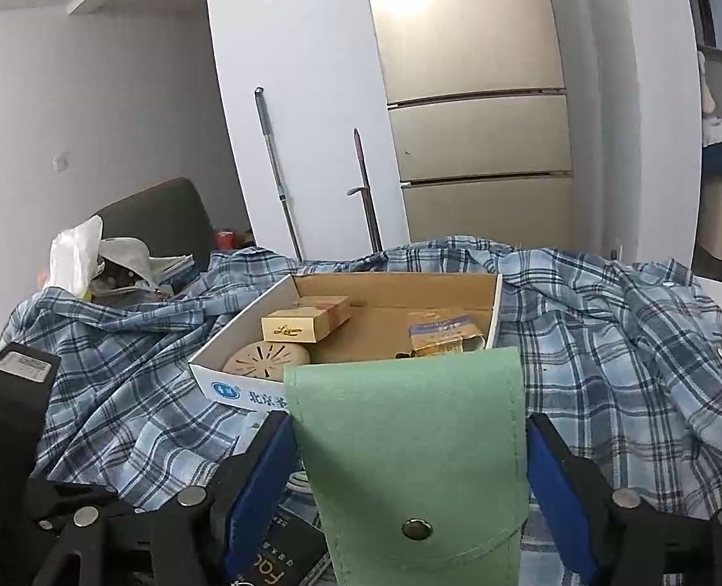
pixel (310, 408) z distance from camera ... 11.3 cm
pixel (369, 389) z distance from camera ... 10.8 cm
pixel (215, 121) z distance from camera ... 325.3 cm
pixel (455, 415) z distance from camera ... 10.2 cm
